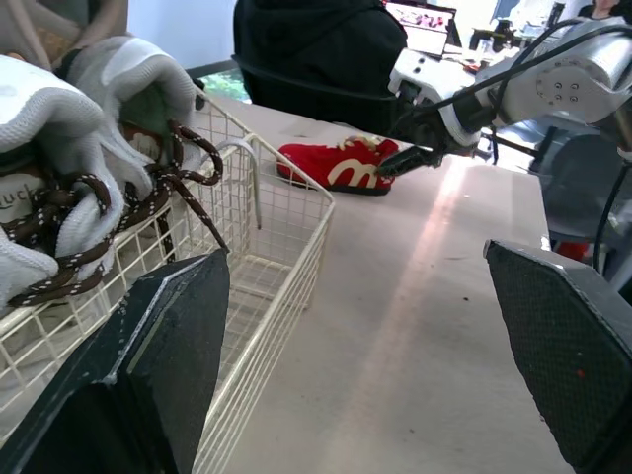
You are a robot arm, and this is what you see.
> Pixel (157, 220) to the red shoe @ (336, 168), how far, in metres?
The red shoe @ (336, 168) lies at a distance from pixel (157, 220) of about 0.319 metres.
> In this image, which is closer: pixel (533, 332) or the red shoe @ (336, 168)?
Pixel (533, 332) and the red shoe @ (336, 168) differ in depth, and the closer of them is pixel (533, 332).
> Need the closer of pixel (157, 220) and pixel (600, 438) to the camera.
Between pixel (157, 220) and pixel (600, 438), the one more in the foreground is pixel (600, 438).
> what is distance of pixel (274, 408) to the camera
In metres, please.
Pixel (274, 408) appears at a camera distance of 0.256 metres.
